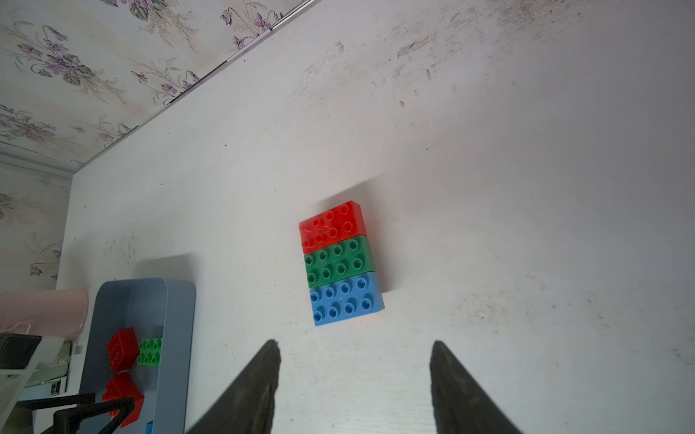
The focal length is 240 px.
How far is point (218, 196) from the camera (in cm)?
37.1
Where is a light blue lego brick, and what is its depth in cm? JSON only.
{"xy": [348, 299], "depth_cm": 21.4}
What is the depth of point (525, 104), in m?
0.223
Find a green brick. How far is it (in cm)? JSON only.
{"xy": [344, 259], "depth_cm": 22.3}
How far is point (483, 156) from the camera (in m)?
0.229
